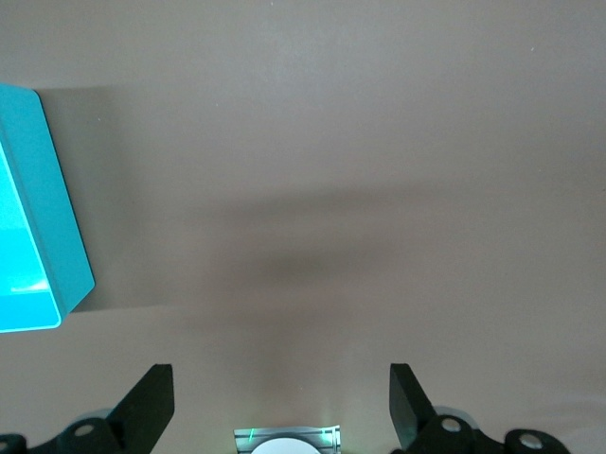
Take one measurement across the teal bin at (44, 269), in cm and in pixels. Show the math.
Real size ≈ 27.5 cm
Edge pixels: (47, 127), (47, 327)
Size in the image = 327 − 127 = 200 px
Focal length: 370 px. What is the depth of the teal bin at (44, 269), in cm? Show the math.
Depth = focal length × real size / size in the image = 370 × 27.5 / 200 = 50.9 cm
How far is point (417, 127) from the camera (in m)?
0.507
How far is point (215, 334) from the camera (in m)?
0.614
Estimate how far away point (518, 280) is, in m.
0.580
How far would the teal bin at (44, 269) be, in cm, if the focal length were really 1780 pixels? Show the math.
Depth = focal length × real size / size in the image = 1780 × 27.5 / 200 = 244.8 cm
